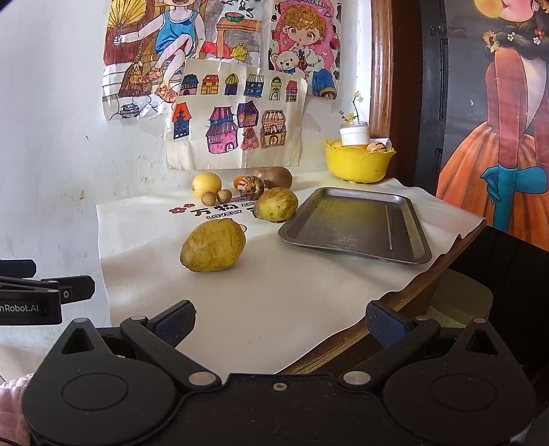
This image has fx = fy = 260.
[request] Distance from camera: which is greater, the point at (475, 289) or the point at (84, 232)?
[reply] point at (475, 289)
[request] I want to know how far the point at (320, 325) is from the camera. Measure in cm.
[reply] 21.0
[request] Say the depth of the point at (71, 283). Measure in cm.
[reply] 14.9
